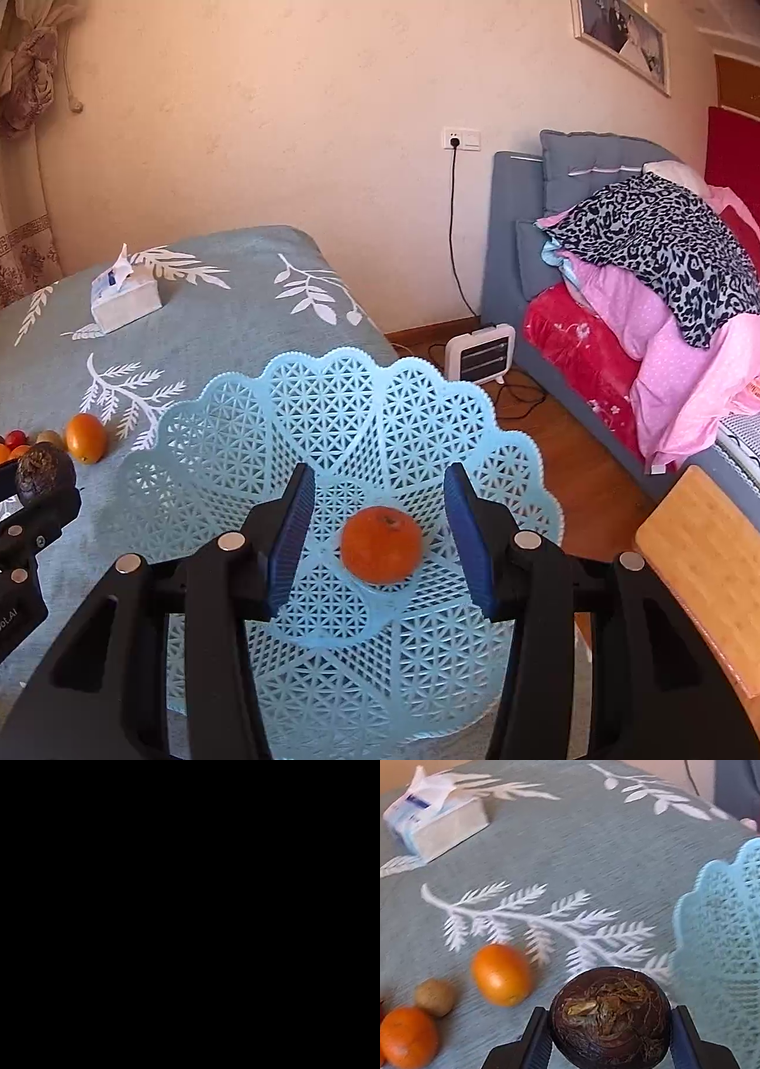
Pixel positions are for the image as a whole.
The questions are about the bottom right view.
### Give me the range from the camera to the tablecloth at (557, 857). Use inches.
13.2 inches

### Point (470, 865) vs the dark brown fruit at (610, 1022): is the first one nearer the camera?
no

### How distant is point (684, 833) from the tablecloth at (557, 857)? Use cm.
12.6 centimetres

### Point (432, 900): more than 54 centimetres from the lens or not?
no

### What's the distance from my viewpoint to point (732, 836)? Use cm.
30.5 centimetres

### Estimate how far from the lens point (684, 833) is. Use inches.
12.6 inches

